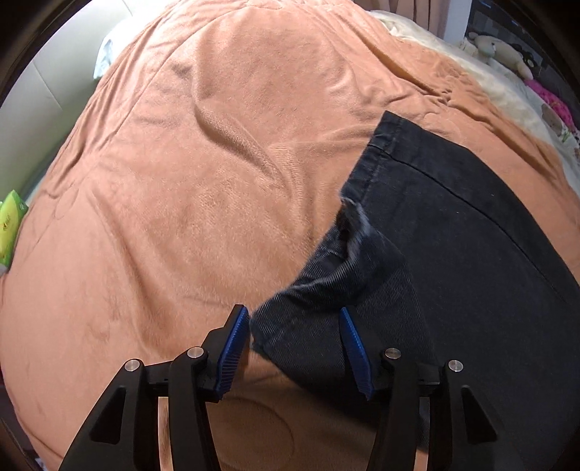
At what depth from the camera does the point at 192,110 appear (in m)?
0.17

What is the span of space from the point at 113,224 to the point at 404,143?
245mm

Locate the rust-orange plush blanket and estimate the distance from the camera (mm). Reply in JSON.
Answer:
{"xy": [203, 174], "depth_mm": 163}

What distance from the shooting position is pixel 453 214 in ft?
0.45

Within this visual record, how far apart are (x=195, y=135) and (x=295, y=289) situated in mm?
169

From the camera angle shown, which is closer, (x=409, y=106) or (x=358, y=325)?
(x=358, y=325)

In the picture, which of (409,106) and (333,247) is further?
(409,106)

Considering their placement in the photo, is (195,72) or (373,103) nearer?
(195,72)

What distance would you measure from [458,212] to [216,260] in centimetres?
18.1

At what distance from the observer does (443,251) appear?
128 mm

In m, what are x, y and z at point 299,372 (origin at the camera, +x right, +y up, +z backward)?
(0.004, -0.065, -0.106)

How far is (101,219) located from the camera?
141 millimetres

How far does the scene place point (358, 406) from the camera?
97mm

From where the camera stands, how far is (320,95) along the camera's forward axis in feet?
0.64

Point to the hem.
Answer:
(326, 275)

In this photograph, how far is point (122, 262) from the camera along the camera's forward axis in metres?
0.12

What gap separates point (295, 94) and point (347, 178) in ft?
0.39

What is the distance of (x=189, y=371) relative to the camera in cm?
6.4

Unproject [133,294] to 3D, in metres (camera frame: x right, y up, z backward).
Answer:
(-0.098, -0.028, -0.112)
